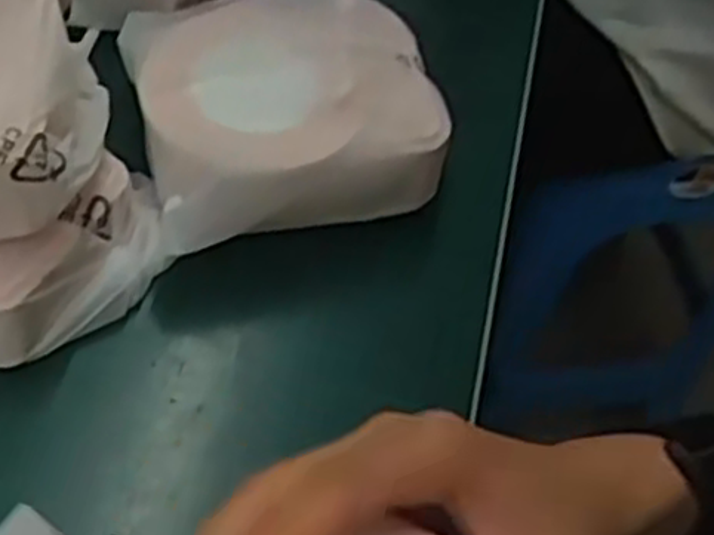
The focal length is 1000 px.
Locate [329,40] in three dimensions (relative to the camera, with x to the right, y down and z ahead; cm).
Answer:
(-1.4, -10.0, 46.6)

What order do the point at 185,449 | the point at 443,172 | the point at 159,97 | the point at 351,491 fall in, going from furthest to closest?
the point at 443,172 → the point at 159,97 → the point at 185,449 → the point at 351,491

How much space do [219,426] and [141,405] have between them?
0.111 ft

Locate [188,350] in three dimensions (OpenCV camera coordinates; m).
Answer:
(-0.072, 0.036, 0.427)

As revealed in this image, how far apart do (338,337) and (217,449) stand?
0.329ft

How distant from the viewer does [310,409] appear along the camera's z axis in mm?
433

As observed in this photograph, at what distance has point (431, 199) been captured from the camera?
484 mm

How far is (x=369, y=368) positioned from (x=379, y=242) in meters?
0.060

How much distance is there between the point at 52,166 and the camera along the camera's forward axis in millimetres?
353

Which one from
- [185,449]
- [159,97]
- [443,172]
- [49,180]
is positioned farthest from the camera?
[443,172]

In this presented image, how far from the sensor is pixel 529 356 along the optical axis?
1.206m

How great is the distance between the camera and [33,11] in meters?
0.380

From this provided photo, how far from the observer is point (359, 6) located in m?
0.481

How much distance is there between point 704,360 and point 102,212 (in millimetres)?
1000

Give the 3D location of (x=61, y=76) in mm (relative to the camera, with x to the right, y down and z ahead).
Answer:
(-112, -73, 378)

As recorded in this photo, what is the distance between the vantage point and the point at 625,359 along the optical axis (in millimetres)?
1247

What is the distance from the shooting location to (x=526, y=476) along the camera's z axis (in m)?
0.306

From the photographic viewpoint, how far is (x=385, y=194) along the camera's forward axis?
1.531ft

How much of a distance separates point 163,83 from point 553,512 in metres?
0.251

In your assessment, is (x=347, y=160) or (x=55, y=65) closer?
(x=55, y=65)

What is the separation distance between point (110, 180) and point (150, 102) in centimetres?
4.3

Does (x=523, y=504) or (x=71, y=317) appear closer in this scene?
(x=523, y=504)

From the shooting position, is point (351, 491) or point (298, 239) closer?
point (351, 491)
